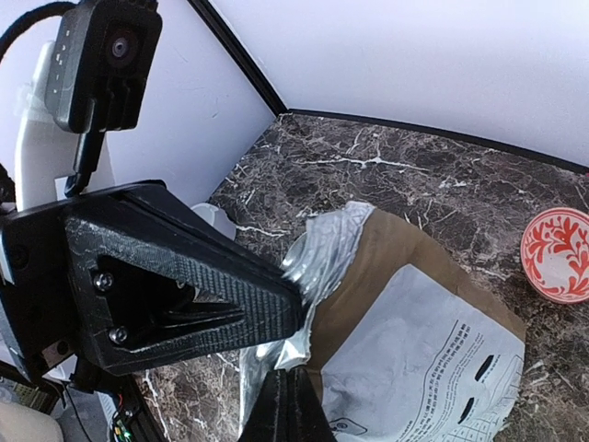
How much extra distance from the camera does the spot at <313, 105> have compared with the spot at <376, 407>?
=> 63.0 centimetres
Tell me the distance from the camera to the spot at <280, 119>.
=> 78.6 centimetres
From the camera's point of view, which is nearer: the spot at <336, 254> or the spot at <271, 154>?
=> The spot at <336, 254>
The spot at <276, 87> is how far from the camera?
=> 78.0 centimetres
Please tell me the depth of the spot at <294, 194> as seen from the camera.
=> 60.1 centimetres
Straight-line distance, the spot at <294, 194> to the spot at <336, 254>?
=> 50.9 centimetres
